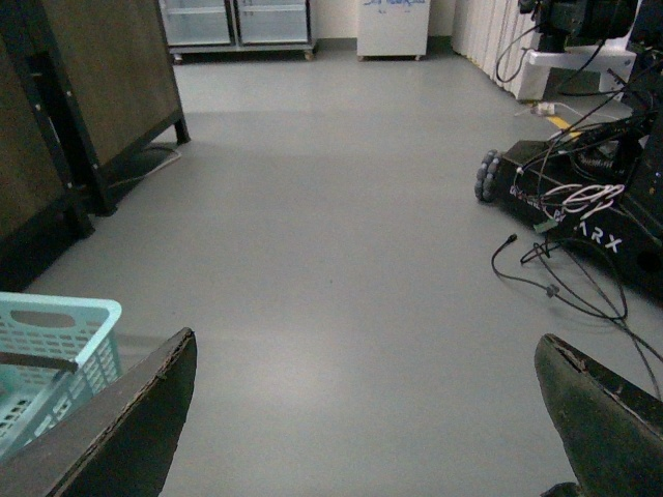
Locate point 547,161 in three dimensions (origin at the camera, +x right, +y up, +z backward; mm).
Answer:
(549, 236, -1044)

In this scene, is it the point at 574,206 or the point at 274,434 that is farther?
the point at 574,206

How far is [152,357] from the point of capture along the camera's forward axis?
0.085 meters

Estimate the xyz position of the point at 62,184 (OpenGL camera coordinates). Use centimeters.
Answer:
(-69.5, 17.8, -105.5)

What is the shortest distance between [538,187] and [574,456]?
1.042m

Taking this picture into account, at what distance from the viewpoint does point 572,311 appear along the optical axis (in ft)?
2.762

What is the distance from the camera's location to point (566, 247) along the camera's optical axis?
1.009 meters

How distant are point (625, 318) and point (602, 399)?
0.911 m

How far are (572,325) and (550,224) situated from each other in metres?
0.296

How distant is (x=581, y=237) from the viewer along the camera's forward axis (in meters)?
0.948

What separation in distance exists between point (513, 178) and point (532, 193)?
0.218 ft

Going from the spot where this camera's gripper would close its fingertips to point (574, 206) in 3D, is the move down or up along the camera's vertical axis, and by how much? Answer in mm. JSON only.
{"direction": "up", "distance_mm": 131}

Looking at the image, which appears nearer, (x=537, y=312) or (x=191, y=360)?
(x=191, y=360)

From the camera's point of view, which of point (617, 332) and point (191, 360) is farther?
point (617, 332)

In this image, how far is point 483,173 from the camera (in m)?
1.192

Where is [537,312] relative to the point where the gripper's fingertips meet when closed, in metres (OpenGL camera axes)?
(0.416, -0.099, -0.748)

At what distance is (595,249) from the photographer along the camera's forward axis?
91.7 centimetres

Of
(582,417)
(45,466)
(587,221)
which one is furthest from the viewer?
(587,221)

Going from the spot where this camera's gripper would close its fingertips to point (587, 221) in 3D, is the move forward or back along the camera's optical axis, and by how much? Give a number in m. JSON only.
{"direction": "forward", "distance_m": 0.824}

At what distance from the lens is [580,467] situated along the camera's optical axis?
85 mm

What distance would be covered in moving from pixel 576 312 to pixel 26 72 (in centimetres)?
133.1

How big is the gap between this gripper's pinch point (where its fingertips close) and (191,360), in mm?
41

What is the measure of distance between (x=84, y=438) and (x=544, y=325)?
88.9 cm

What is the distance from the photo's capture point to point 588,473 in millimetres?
82

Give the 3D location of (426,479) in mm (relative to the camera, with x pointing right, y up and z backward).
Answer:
(135, -324, -586)

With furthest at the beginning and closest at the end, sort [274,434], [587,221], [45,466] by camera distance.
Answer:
[587,221] → [274,434] → [45,466]

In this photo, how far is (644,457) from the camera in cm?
7.0
